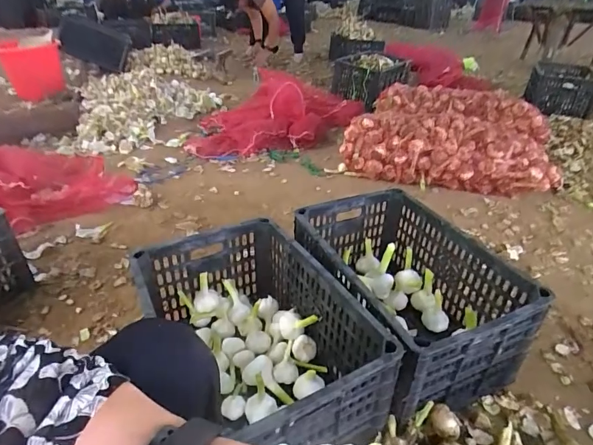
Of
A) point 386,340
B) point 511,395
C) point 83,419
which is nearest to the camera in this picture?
point 83,419

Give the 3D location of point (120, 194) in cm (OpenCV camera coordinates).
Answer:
(-59.3, -9.4, 131.6)

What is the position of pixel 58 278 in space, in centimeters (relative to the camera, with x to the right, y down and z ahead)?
(-62.5, 14.7, 102.5)

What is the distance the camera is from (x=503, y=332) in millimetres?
635

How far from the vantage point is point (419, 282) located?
0.903 metres

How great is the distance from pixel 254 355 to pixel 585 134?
5.551 ft

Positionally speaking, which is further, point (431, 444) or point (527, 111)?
point (527, 111)

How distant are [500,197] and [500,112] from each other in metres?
0.392

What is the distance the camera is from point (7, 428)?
0.236m

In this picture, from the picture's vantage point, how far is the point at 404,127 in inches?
54.60

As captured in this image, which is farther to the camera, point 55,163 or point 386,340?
point 55,163

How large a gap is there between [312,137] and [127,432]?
1.551 meters

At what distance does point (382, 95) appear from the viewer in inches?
72.53

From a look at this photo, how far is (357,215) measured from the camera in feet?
3.149

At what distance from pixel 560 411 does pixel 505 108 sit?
119.9 centimetres

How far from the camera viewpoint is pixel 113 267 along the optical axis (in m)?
1.078

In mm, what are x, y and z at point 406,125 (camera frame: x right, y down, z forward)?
(389, -345, 1394)

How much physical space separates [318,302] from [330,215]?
0.263m

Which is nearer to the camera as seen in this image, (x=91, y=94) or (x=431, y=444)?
(x=431, y=444)

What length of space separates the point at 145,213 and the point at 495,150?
1173 mm

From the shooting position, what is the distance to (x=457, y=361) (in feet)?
2.057

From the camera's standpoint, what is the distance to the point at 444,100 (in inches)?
65.68

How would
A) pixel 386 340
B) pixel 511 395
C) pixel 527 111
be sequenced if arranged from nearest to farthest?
pixel 386 340
pixel 511 395
pixel 527 111
